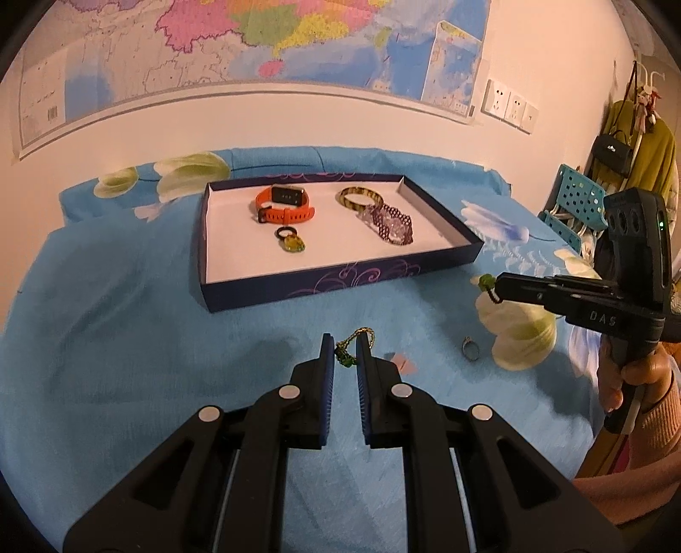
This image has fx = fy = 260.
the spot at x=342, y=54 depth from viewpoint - 303 mm
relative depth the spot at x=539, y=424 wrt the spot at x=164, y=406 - 21 mm
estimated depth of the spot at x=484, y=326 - 221 mm
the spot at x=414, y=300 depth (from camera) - 234 mm
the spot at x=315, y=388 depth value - 84 mm
